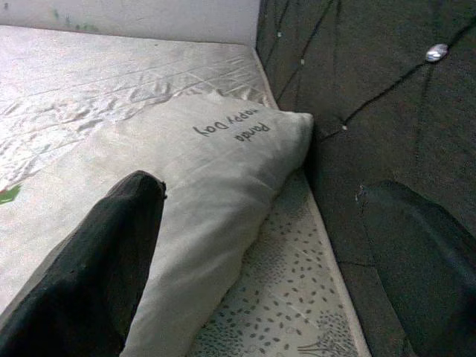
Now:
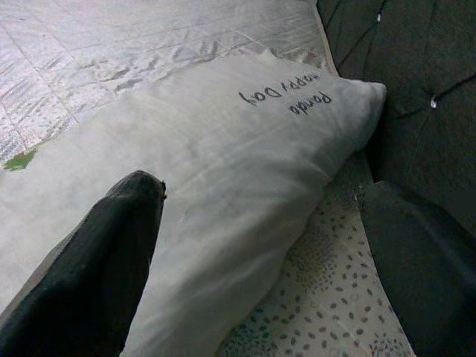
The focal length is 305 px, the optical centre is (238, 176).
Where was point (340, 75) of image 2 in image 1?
[279, 107]
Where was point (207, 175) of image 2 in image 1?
[173, 192]
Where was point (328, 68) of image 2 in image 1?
[269, 101]
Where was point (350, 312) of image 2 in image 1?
[300, 298]
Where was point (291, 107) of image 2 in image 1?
[237, 136]
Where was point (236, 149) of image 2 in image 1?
[195, 171]
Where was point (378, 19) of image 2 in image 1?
[302, 63]
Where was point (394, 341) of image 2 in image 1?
[335, 314]
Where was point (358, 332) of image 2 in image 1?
[307, 312]
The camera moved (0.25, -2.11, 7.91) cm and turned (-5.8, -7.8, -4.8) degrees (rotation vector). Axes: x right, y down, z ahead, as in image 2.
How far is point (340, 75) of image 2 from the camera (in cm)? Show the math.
In image 1: (279, 107)
Lens distortion: small
Corrected for the turn = (279, 107) rotated by (5.8, 7.8, 4.8) degrees = (332, 77)
Shift in x = 332 - 340 = -8 px, too small to triangulate
Depth by eye: about 72.6 cm
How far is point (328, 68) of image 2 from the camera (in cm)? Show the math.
In image 1: (269, 101)
Lens distortion: small
Corrected for the turn = (269, 101) rotated by (5.8, 7.8, 4.8) degrees = (321, 70)
Shift in x = 321 - 328 = -7 px, too small to triangulate
Depth by eye: about 77.8 cm
